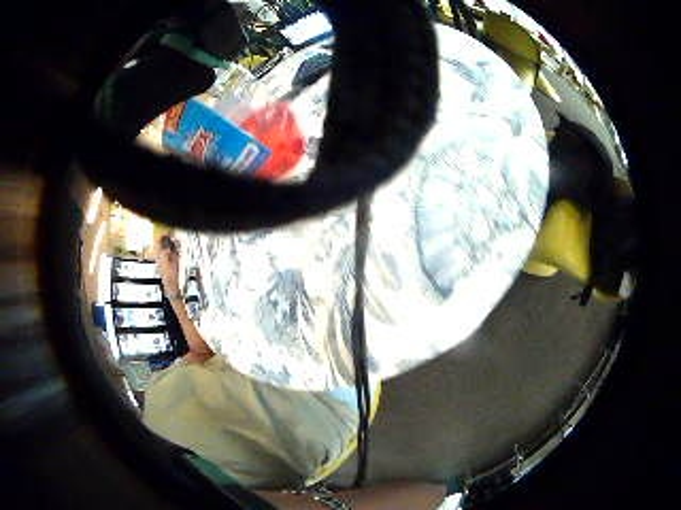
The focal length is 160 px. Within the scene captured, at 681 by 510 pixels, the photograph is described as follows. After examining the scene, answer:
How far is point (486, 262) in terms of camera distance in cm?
7.0

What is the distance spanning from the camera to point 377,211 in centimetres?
9.8

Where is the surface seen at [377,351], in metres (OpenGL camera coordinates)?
(0.020, -0.067, -0.088)

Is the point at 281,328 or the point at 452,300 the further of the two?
the point at 281,328

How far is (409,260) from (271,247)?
0.372ft

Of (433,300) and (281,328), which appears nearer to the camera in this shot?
(433,300)

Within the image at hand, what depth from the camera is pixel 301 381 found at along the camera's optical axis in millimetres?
109

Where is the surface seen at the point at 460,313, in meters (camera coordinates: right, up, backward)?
(0.064, -0.038, -0.073)

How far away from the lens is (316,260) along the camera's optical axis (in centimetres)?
11.4

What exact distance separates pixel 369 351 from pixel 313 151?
16.3cm

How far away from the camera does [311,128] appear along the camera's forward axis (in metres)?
0.14

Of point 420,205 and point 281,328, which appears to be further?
point 281,328

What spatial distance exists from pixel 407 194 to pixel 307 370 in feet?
0.50

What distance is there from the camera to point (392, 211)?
0.10 metres

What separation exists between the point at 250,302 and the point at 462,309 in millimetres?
177

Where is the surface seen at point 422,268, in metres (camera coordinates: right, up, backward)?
(0.043, -0.013, -0.085)

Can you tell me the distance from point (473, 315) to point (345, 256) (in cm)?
8.6

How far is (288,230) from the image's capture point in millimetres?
129

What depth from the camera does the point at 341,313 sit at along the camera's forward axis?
0.10 meters

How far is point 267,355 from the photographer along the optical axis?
127mm

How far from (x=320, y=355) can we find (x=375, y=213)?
4.33 inches
